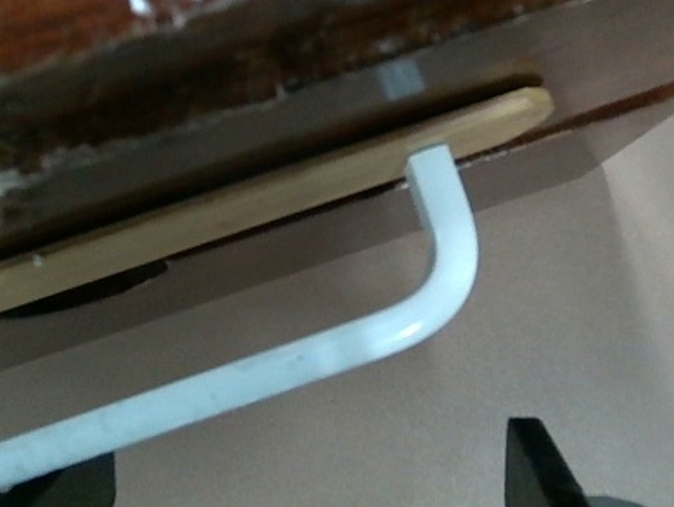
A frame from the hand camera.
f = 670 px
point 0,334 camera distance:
0.211 m
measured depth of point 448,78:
0.092 m
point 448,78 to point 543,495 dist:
0.076 m
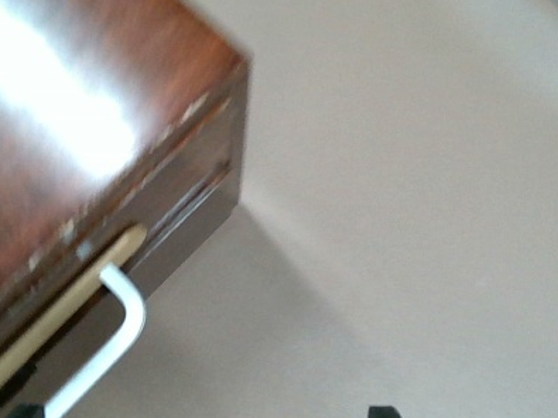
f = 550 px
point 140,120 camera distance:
0.189 m
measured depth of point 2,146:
0.182 m
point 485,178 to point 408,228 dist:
0.072 m
